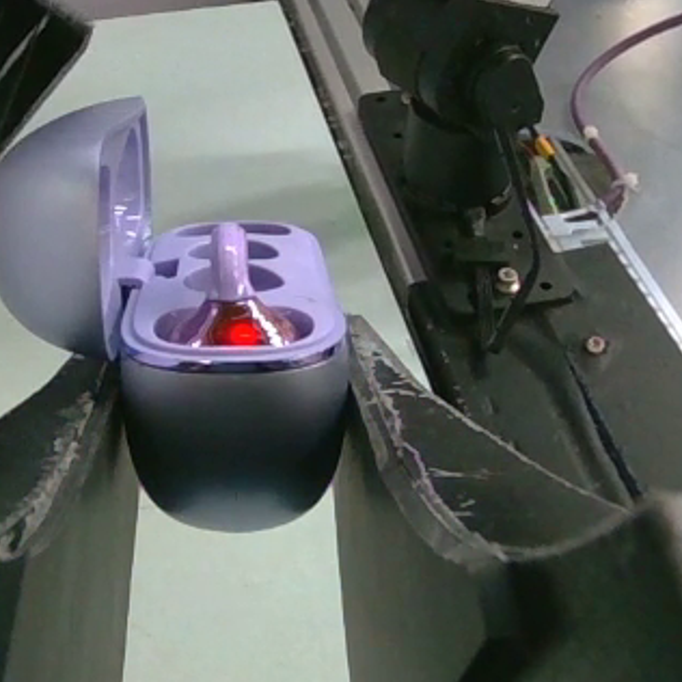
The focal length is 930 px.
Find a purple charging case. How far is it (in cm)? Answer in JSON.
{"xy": [232, 411], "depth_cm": 10.2}
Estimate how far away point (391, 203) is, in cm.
54.7
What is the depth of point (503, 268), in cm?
49.3
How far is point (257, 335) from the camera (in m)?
0.107
